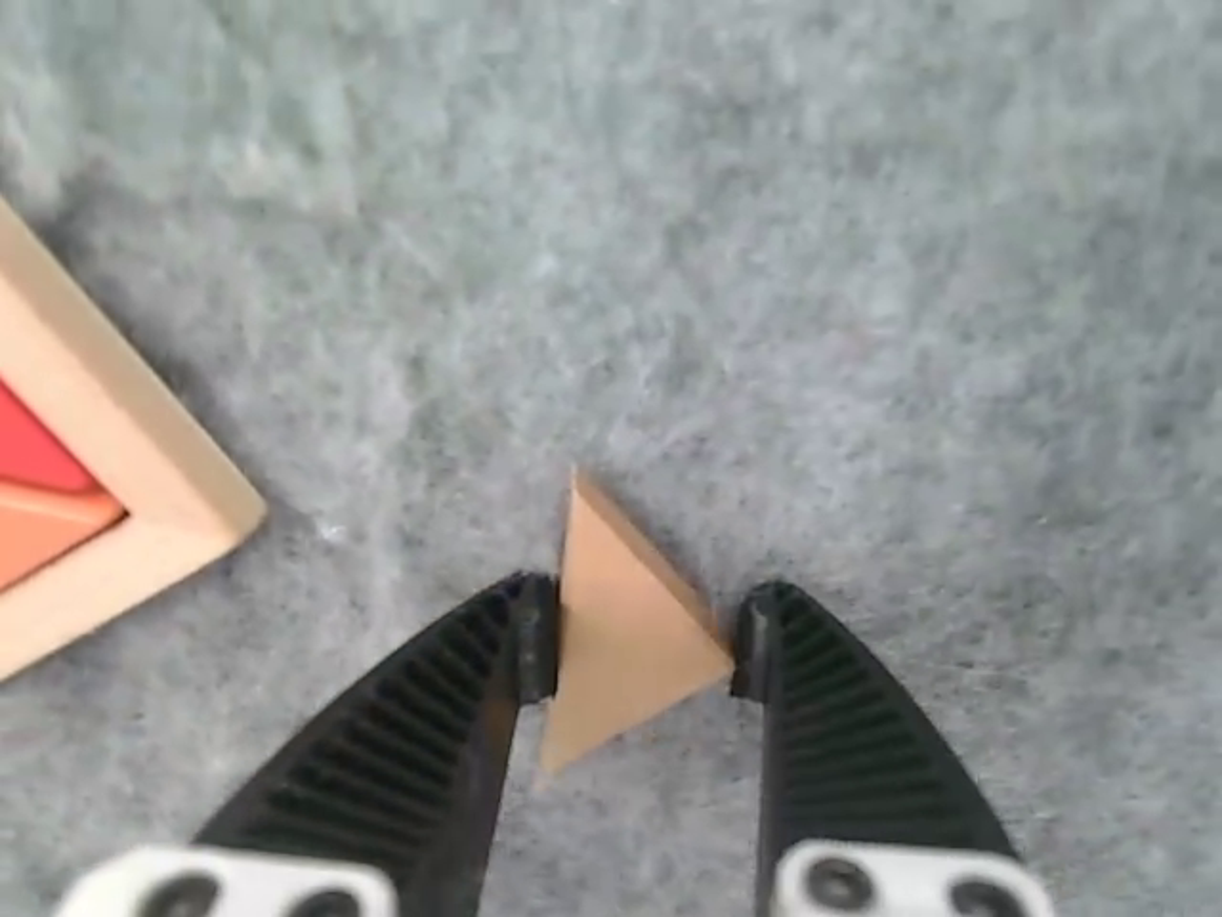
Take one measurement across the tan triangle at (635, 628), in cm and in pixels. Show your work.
Real size ≈ 2.4 cm
Edge pixels: (562, 620), (727, 638)
Size in the image = √((727 − 562)² + (638 − 620)²) = 166 px
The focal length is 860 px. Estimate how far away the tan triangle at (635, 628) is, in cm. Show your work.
Distance from the camera = focal length × real size ÷ size in the image = 860 × 2.4 ÷ 166 = 12.4 cm
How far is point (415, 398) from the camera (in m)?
0.11
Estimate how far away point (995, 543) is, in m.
0.12
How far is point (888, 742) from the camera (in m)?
0.09
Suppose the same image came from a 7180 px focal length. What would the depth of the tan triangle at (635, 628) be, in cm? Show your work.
Distance from the camera = focal length × real size ÷ size in the image = 7180 × 2.4 ÷ 166 = 103.8 cm
